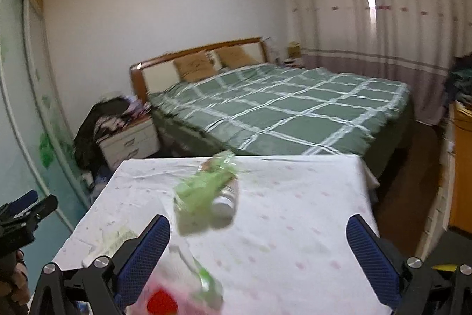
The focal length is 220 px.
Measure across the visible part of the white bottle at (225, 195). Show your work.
Physical size ≈ 6.3 cm
Opposite edges: (221, 217), (228, 183)
Apparent size = √((228 - 221)² + (217 - 183)²) = 35 px
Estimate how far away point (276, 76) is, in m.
2.189
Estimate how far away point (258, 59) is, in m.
2.865
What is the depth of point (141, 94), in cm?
199.7
